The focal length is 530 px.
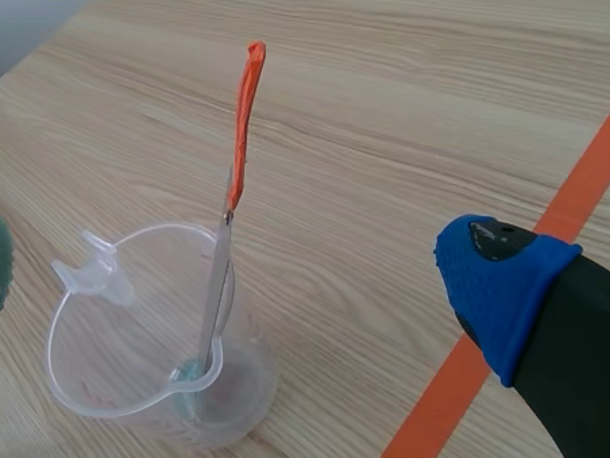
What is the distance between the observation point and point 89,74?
0.571 m

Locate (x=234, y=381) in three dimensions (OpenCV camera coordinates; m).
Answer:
(-0.032, 0.069, 0.239)

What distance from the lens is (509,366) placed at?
98 millimetres

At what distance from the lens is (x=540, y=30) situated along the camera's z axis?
0.377 m

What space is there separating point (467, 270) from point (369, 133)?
27.8 cm

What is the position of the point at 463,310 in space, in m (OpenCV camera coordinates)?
(0.032, 0.016, 0.108)

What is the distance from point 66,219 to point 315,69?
0.792 feet

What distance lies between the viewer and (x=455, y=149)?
338 mm

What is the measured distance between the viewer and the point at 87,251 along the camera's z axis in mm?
396

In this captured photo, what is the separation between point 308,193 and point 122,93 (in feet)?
0.897

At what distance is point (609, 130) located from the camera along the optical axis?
12.17 inches

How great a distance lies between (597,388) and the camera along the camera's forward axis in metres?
0.078

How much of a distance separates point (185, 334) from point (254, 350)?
61 mm

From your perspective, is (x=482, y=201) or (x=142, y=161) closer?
(x=482, y=201)

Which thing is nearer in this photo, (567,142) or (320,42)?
(567,142)

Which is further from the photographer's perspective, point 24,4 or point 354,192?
point 24,4

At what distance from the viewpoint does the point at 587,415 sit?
3.17 inches

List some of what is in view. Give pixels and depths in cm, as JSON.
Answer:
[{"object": "orange handled utensil", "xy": [215, 304], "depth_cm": 21.9}]
